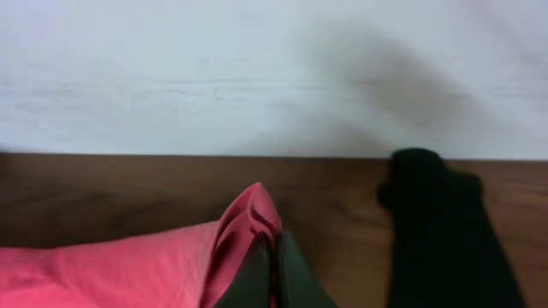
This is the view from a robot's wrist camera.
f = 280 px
- the spot at pixel column 386, row 113 depth value (mm): 314
- camera range to the spot at pixel column 194, row 192 (mm): 399
- real distance the spot at pixel column 194, row 192 to the spot at pixel column 396, row 269 (mm): 277
- depth to the spot at pixel column 387, row 288 (mm): 315
